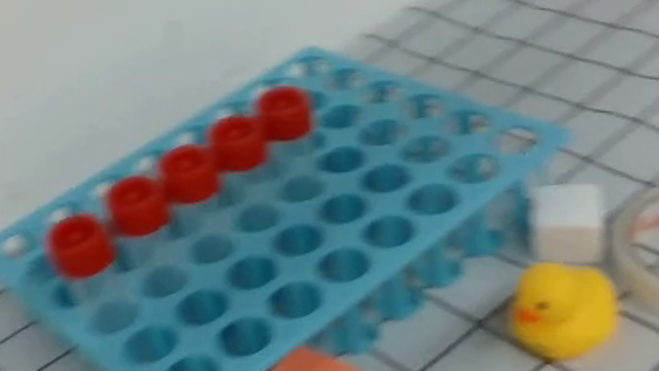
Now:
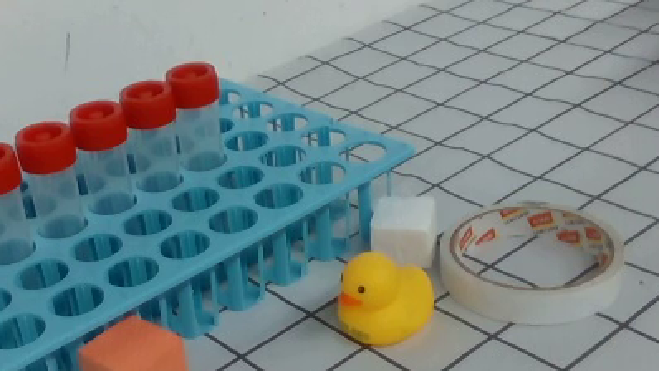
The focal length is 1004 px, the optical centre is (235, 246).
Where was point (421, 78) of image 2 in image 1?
[544, 26]
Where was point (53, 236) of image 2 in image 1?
[204, 260]
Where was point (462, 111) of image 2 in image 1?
[598, 64]
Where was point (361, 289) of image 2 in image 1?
[542, 305]
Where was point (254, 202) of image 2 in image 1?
[407, 209]
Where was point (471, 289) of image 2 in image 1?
[653, 289]
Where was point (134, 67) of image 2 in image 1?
[246, 44]
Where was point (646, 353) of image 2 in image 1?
out of view
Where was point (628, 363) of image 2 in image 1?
out of view
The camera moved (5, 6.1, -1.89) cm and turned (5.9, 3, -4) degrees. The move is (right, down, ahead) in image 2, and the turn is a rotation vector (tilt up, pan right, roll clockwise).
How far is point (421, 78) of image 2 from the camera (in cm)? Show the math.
In image 1: (544, 26)
Lens distortion: small
Without the rotation = (544, 26) rotated by (-5.9, -3, 4) degrees = (493, 154)
Shift in y = 154 − 78 = 76 px
Pixels from centre = 154 − 246 = -92 px
Depth = (focal length × move down − pixels from centre × move ahead) / shift = (1004 × 6.1 − (-92) × (-1.89)) / 76 = (6124.4 − 173.88) / 76 = 5950.52 / 76 = 78.3 cm
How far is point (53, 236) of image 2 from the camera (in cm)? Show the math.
In image 1: (204, 260)
Lens distortion: small
Without the rotation = (204, 260) rotated by (-5.9, -3, 4) degrees = (146, 360)
Shift in y = 360 − 236 = 124 px
Pixels from centre = 360 − 246 = 114 px
Depth = (focal length × move down − pixels from centre × move ahead) / shift = (1004 × 6.1 − 114 × (-1.89)) / 124 = (6124.4 − (-215.46)) / 124 = 6339.86 / 124 = 51.1 cm
